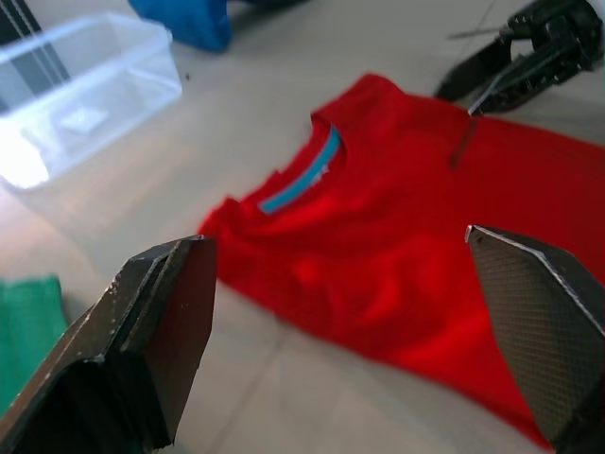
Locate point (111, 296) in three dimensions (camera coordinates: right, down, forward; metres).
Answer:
(-0.034, 0.012, 0.065)

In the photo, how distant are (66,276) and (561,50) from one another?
362 millimetres

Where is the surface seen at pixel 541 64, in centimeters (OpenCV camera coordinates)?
(16.4, -11.0, 25.3)

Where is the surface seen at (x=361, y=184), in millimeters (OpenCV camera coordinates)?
(42, -29, 267)

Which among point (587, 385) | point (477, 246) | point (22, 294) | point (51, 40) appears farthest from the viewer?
point (51, 40)

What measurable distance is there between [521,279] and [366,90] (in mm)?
306

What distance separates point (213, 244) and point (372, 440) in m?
0.116

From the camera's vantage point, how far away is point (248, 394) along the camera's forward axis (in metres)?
0.176

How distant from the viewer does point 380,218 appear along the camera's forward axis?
24.3cm

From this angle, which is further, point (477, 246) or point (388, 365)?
point (388, 365)

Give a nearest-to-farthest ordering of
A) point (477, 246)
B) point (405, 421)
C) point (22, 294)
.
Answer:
point (477, 246) < point (405, 421) < point (22, 294)

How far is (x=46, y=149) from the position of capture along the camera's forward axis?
319 mm

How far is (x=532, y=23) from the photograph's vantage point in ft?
0.876

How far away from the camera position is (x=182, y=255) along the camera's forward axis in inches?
2.91

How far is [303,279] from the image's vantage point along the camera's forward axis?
0.217 m

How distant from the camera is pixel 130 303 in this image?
62 millimetres

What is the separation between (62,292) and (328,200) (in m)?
0.180

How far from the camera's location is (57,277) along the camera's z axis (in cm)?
24.0

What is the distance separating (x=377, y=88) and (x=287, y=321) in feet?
0.796

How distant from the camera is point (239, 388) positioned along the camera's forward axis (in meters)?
0.178

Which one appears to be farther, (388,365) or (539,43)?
(539,43)

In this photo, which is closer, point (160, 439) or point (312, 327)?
point (160, 439)

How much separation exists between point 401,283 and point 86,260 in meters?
0.203
